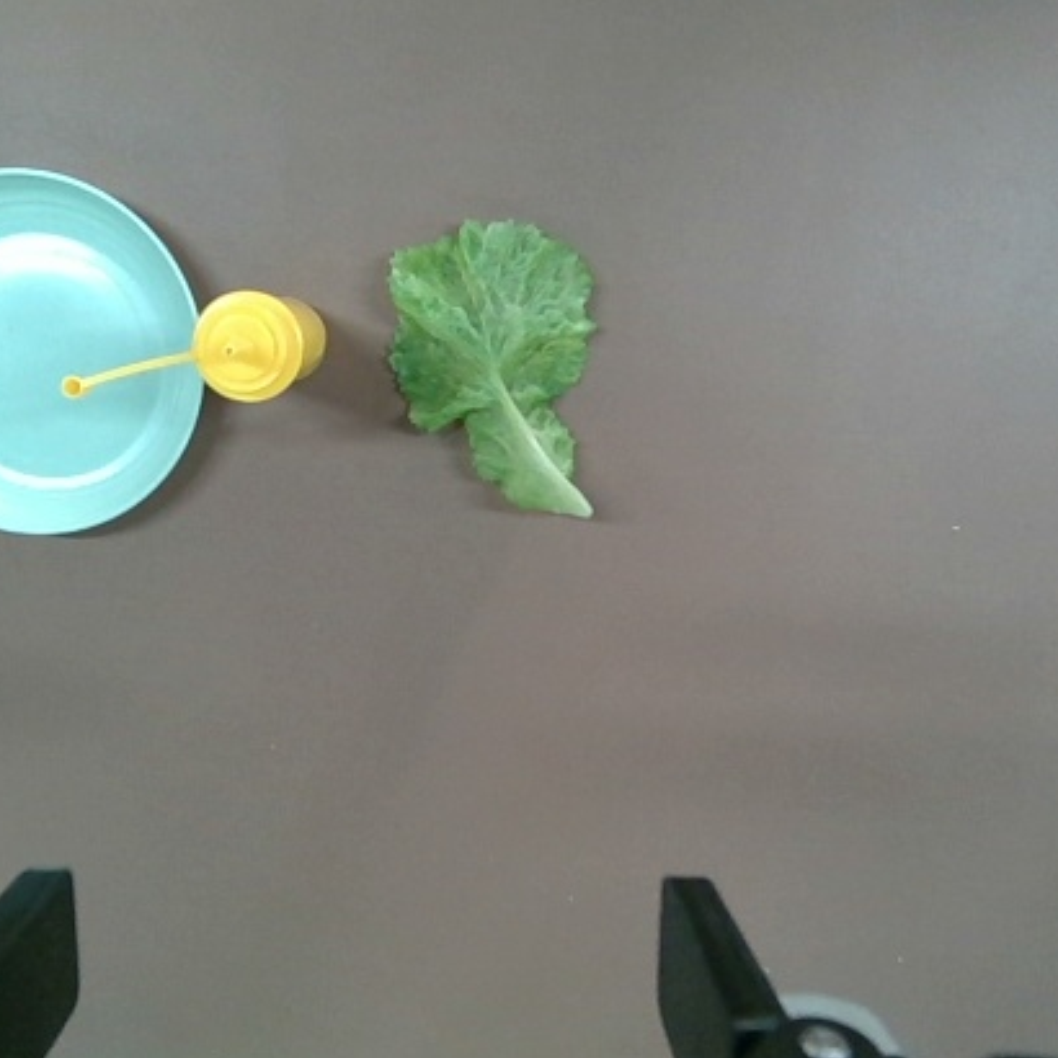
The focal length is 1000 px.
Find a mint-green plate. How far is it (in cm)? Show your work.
Position in the image: (1, 352)
Endpoints: (25, 169), (25, 532)
Size in pixels = 532 − 169 = 363 px
Real size ≈ 20.0 cm
Distance = focal length × real size ÷ size in pixels = 1000 × 20.0 ÷ 363 = 55.1 cm
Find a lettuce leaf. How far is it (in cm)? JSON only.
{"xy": [494, 352], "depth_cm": 54.5}
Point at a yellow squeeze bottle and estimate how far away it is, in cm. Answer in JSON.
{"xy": [259, 341], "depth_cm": 42.0}
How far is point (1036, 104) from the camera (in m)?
0.53
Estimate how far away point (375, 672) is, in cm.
60.4
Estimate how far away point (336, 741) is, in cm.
61.3
